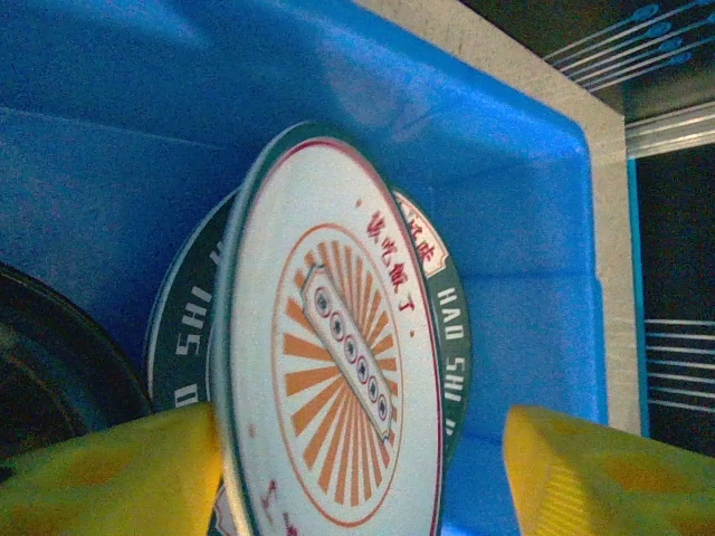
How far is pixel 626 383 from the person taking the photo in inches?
20.58

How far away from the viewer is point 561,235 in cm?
22.1

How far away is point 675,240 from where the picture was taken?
1.891 ft

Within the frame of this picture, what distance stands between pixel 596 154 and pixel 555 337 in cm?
35.8

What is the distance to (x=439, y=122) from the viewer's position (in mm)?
172

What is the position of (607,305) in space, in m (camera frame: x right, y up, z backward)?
(0.285, -0.043, -0.493)

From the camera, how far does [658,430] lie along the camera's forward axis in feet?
1.92

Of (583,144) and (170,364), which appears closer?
(170,364)

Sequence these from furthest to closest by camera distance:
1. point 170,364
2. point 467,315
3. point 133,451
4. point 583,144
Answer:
point 467,315, point 583,144, point 170,364, point 133,451

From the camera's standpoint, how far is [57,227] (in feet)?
0.48

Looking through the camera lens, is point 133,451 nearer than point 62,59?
Yes

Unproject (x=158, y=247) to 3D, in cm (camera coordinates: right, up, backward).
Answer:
(-7.6, 0.8, -16.6)

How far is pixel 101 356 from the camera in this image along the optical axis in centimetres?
12.9

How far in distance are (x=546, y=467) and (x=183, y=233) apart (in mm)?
150

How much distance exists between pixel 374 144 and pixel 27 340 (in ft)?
0.47

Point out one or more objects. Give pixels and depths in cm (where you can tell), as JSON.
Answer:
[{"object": "orange sunburst", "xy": [335, 370]}, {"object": "black plate", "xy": [56, 346], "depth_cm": 12.3}]

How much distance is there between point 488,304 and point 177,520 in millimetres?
207

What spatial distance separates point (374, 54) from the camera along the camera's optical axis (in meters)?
0.12
